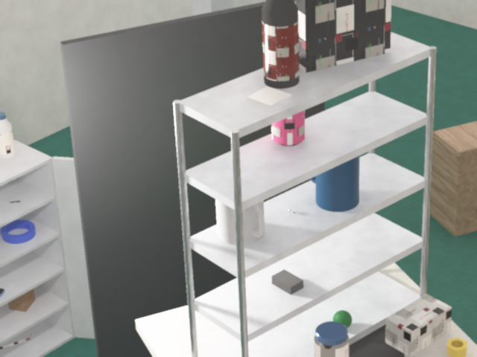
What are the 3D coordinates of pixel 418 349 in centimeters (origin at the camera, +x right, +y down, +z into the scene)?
(36.4, 34.6, 257.7)

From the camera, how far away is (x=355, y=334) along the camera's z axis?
2.614 meters

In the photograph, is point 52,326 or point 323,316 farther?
point 52,326

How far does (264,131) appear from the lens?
3.033m

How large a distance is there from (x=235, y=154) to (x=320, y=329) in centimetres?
43.7

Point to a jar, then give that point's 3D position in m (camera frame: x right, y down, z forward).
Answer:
(332, 340), at (0.175, 0.304, 2.390)

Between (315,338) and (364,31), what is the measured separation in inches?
23.12

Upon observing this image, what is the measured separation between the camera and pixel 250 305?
8.099 feet

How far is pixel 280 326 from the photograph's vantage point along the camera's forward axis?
2.649m

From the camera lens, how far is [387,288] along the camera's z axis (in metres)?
2.754

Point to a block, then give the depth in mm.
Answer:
[287, 282], 2500 mm

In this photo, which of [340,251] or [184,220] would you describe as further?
[340,251]

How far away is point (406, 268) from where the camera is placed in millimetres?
4485

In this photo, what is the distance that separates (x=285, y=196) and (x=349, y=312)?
0.317m

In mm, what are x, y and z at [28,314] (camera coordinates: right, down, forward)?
(-673, 436, 4086)

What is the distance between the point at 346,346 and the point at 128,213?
0.774m

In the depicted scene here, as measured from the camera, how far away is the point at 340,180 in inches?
96.28

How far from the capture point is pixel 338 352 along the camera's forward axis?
2.403m
